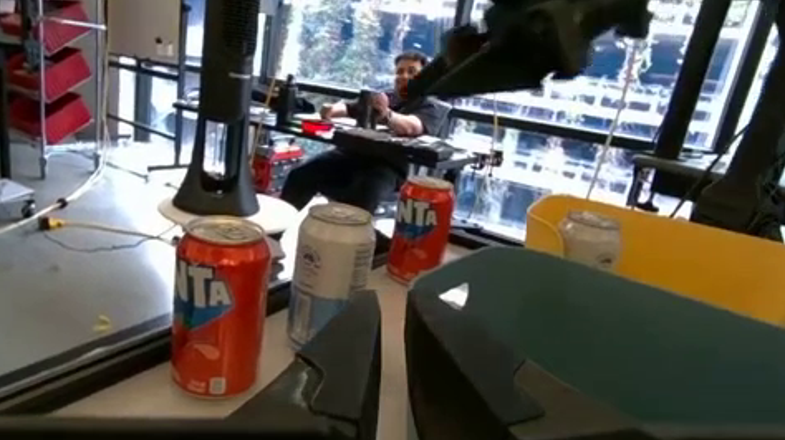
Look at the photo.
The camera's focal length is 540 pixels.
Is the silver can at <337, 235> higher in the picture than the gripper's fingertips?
yes
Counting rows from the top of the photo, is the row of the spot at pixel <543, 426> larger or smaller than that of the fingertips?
larger
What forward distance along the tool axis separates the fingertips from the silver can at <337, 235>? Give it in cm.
30.6
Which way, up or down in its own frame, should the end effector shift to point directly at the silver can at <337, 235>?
down
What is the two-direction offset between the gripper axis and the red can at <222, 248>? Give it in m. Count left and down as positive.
0.084, 0.083
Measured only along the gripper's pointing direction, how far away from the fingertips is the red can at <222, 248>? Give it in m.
0.234
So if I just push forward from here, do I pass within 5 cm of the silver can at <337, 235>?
no
